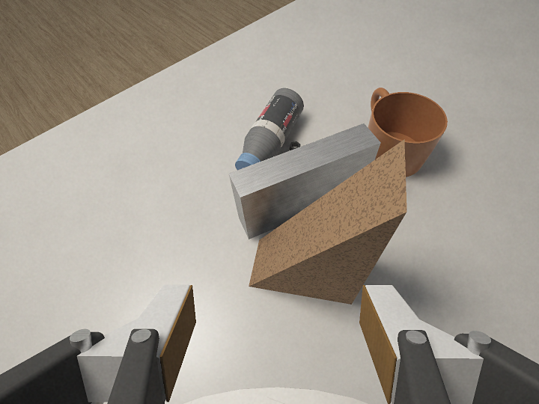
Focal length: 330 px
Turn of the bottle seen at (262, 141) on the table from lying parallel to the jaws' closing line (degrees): 66°
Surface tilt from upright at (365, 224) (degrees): 30°
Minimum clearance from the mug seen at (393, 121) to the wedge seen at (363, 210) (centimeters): 11.2 cm
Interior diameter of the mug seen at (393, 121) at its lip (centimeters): 7.7 cm
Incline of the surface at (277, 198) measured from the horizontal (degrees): 90°
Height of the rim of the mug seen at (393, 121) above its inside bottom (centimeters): 6.1 cm
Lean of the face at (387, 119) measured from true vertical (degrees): 4°
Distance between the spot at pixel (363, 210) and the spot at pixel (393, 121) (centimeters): 25.8 cm
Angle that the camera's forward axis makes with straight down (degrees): 33°
